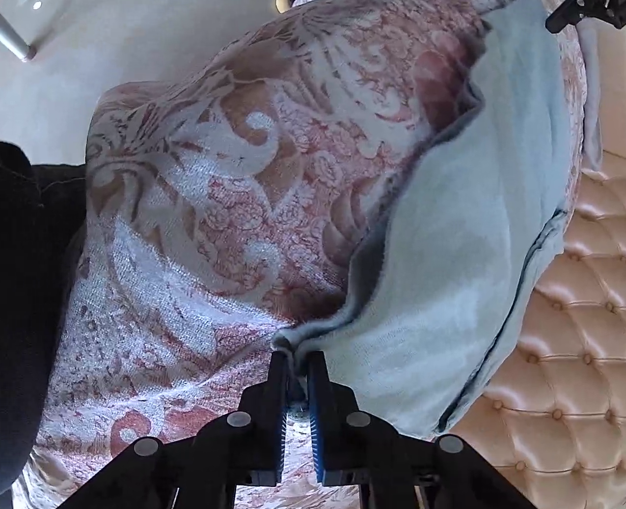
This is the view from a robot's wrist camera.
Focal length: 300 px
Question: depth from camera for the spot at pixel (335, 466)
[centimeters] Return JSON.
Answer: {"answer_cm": 6.1}

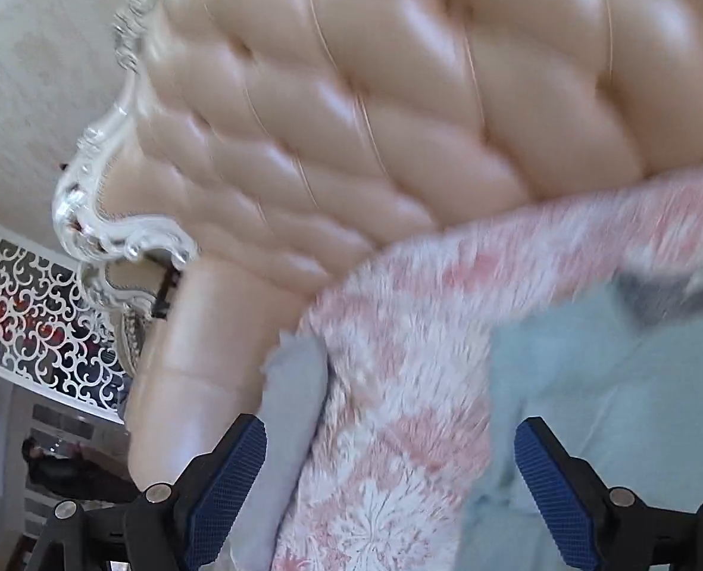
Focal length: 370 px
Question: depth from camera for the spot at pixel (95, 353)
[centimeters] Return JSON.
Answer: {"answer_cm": 198.4}

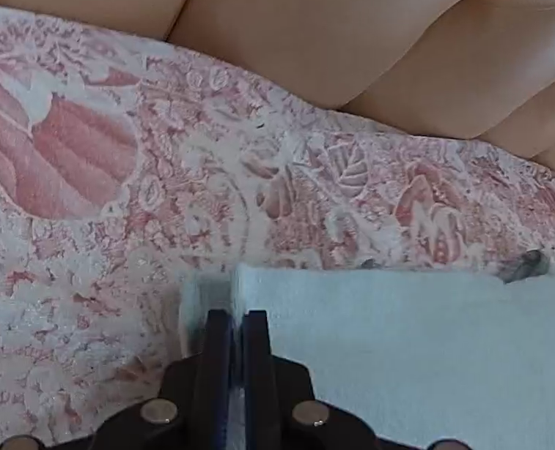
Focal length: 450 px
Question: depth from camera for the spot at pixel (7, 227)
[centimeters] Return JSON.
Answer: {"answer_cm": 12.9}

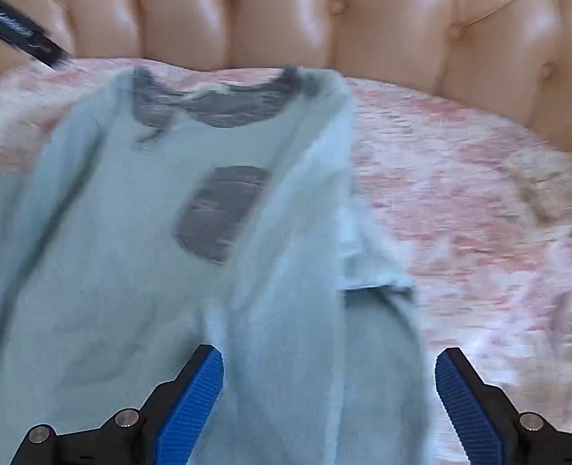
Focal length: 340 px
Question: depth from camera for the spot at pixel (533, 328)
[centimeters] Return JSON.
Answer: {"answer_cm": 16.3}

